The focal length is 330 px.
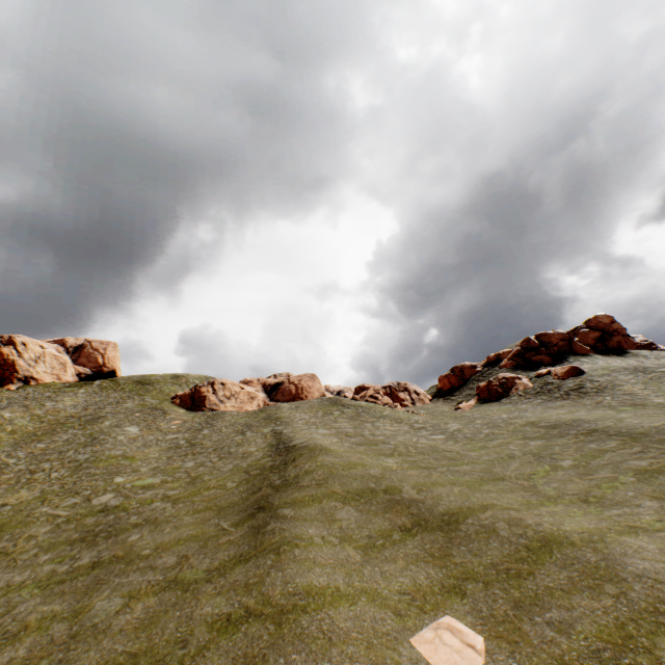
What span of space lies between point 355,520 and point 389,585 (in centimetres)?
401

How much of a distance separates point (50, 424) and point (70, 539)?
1240 inches

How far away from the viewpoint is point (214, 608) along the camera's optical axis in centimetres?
946

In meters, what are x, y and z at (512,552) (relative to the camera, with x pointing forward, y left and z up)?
(10.39, -5.63, -6.87)

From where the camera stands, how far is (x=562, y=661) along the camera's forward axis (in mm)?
6816

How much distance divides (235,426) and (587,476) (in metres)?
32.1

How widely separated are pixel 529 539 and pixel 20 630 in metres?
16.4

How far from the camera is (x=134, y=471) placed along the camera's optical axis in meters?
26.0

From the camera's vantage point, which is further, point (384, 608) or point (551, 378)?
point (551, 378)

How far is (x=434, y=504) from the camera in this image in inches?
556

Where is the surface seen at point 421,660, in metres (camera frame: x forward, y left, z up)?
(7.19, -1.92, -7.09)

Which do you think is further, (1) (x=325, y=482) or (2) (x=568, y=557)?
(1) (x=325, y=482)

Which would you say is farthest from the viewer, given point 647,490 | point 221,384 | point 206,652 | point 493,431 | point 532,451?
point 221,384

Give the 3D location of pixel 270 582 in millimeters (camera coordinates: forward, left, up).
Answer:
(9984, 1856, -7504)

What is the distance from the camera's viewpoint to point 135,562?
1331cm

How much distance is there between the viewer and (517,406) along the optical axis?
118ft

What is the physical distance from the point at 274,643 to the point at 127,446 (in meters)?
30.9

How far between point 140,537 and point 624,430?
27.1 meters

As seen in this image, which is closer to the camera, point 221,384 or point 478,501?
point 478,501

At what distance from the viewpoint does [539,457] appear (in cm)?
1919

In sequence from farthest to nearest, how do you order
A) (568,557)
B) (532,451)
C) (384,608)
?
(532,451) → (568,557) → (384,608)

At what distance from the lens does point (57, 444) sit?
32.8m

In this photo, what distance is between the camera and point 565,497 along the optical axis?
548 inches
